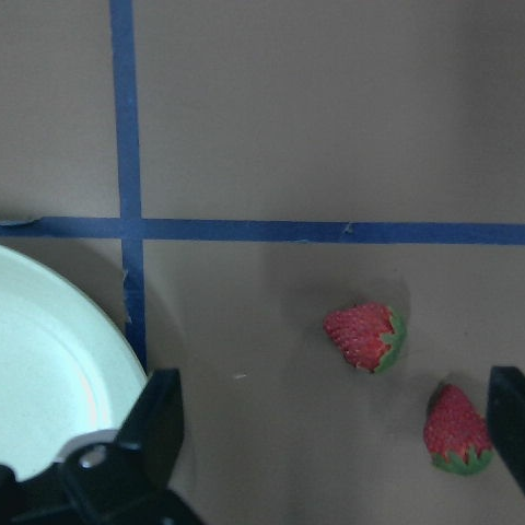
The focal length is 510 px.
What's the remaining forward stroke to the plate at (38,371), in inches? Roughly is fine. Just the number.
3
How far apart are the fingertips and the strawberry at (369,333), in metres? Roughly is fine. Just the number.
0.06
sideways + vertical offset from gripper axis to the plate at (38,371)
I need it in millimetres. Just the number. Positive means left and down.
(136, 31)
